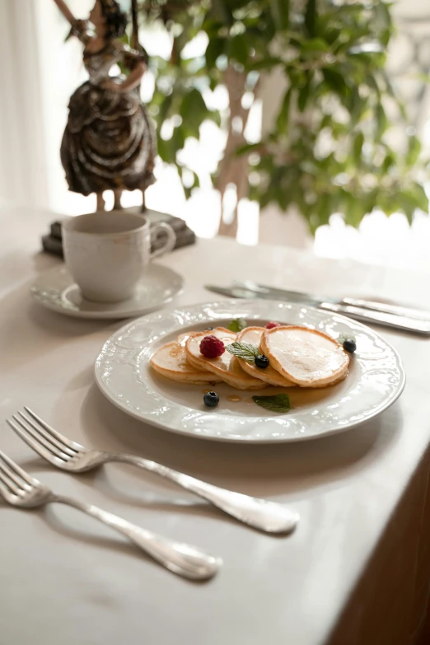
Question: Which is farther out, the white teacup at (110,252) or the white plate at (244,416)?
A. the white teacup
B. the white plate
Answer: A

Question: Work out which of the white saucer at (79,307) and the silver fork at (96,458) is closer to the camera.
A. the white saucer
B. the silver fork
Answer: B

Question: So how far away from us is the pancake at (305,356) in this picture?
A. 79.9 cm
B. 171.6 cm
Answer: A

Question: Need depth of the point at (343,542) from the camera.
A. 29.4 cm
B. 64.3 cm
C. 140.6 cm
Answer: B

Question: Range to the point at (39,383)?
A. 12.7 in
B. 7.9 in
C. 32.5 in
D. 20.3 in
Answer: C

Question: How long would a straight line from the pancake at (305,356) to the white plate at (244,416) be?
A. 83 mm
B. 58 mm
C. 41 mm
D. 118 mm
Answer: A

